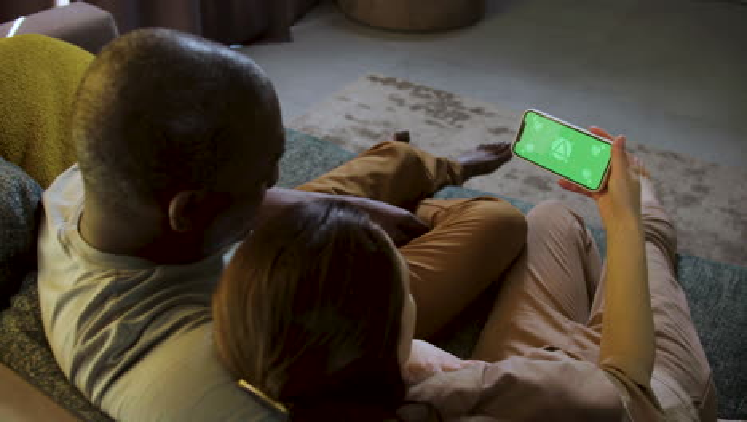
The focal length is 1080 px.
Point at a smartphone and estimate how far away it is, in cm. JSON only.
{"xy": [564, 149], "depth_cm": 152.4}
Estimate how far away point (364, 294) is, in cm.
101.4
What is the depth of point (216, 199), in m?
1.134
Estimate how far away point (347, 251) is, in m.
1.014
